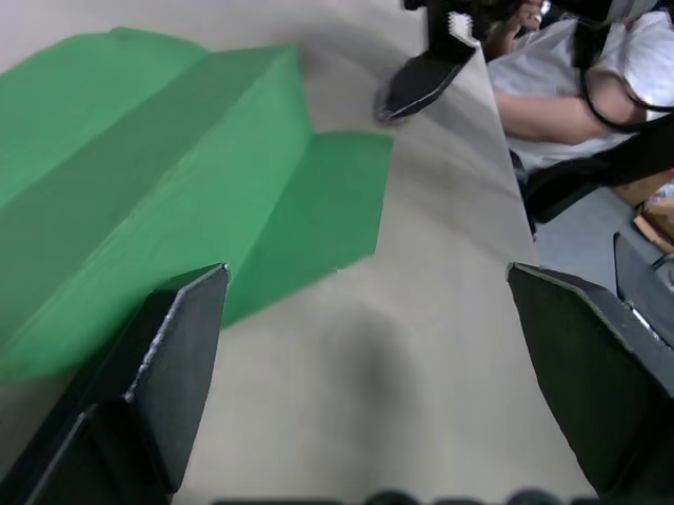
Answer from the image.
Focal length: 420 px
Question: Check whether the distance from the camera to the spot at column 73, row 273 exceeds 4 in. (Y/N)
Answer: N.

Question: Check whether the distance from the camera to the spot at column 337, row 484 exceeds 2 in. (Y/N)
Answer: Y.

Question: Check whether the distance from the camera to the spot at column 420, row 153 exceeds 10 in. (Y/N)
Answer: N.

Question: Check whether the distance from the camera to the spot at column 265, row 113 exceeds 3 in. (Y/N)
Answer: Y.

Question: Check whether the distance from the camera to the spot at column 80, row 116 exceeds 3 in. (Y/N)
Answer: Y.

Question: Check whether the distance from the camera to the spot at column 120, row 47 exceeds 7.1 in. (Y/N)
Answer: N.

